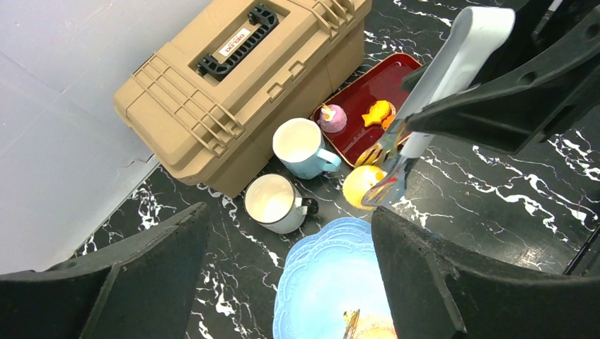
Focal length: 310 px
<question>Please say which is closer to the gripper's fingertips: the round yellow toy cake @ (361, 185) or the light-blue mug @ (301, 145).</question>
<answer>round yellow toy cake</answer>
<question>The white mug @ (272, 201) won't move. To reach it, does the light-blue mug @ (301, 145) go up or down in the image?</question>
<answer>down</answer>
<question>From the camera's view, is the gripper positioned to the right of the white mug @ (272, 201)? (yes/no)</question>
<answer>yes</answer>
